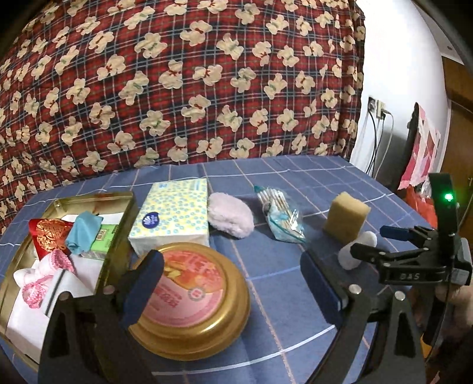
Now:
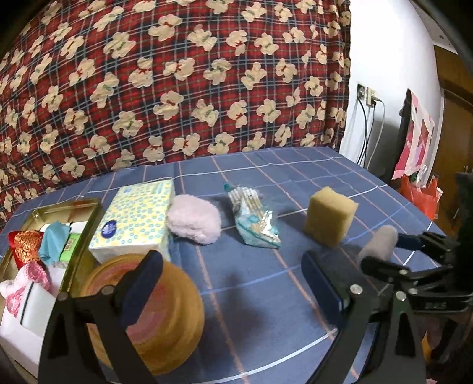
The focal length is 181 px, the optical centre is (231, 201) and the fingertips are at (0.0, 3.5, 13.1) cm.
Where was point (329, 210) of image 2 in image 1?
[346, 212]
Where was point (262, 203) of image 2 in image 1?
[288, 204]
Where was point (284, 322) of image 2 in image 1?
[313, 305]
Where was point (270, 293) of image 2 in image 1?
[299, 281]
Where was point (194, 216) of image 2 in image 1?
[233, 212]
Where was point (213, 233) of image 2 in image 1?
[248, 228]
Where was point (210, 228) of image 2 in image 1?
[245, 223]
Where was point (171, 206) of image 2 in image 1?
[210, 202]
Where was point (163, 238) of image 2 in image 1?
[207, 230]
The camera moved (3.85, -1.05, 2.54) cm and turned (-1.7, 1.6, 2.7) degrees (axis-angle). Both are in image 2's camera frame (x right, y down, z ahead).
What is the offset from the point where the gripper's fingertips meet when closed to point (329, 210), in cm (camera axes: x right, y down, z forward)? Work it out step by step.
In image 1: (346, 212)
Lens distortion: too large to triangulate
Depth by eye ~ 19.3 cm
Right of the camera ~ 11.7 cm
Down from the camera ~ 1.0 cm
From the fingertips = (right, down, depth) - fingertips = (11.7, 1.0, 19.3) - (0.0, 3.5, 13.1) = (11.7, -2.5, 6.2) cm
Would the fingertips close on that exact spot? no
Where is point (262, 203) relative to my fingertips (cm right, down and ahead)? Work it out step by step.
In image 1: (288, 204)
Lens distortion: too large to triangulate
Depth by eye ~ 24.1 cm
Right of the camera = (x - centre x) * depth / focal length = (262 - 231) * 24.1 / 181 = 4.1 cm
Down from the camera = (y - centre y) * depth / focal length = (203 - 201) * 24.1 / 181 = 0.3 cm
From the fingertips = (right, down, depth) - fingertips = (4.1, 0.3, 24.1) - (0.0, 3.5, 13.1) = (4.1, -3.2, 11.0) cm
Would the fingertips close on that exact spot? no
